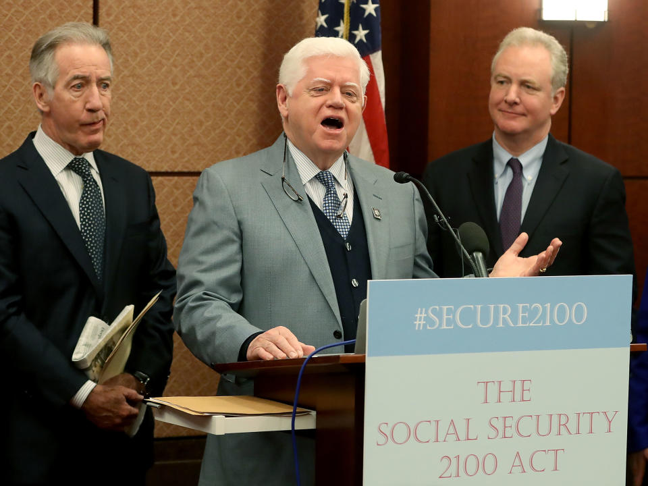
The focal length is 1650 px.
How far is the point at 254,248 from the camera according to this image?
14.3 feet

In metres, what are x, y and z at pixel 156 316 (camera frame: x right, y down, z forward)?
(-0.57, 0.25, 5.62)

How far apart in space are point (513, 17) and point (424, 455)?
18.6 ft

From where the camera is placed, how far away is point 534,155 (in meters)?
6.38

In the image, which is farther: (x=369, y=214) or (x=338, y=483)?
(x=369, y=214)

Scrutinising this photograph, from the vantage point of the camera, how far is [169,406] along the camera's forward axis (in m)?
3.21

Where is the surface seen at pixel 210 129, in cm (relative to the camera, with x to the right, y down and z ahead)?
(-56, -56, 814)

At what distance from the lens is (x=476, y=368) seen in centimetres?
297

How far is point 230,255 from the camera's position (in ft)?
14.1

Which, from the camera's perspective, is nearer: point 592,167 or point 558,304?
point 558,304

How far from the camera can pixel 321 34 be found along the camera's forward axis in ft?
25.7

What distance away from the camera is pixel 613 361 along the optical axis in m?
3.20

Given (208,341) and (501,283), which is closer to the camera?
(501,283)

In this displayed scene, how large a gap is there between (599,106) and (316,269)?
15.0 feet

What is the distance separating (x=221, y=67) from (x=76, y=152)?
2753 mm

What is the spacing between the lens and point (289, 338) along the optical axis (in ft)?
11.4

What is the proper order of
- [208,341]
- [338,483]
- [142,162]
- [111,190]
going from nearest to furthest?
[338,483] → [208,341] → [111,190] → [142,162]

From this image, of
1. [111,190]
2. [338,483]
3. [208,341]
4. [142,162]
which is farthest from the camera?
[142,162]

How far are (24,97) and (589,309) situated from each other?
4707 millimetres

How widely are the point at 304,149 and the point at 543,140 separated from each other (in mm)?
1985

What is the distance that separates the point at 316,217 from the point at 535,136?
2094 mm

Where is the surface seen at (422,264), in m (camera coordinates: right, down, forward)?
(0.29, 0.06, 4.88)

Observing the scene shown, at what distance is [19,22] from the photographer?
24.3ft
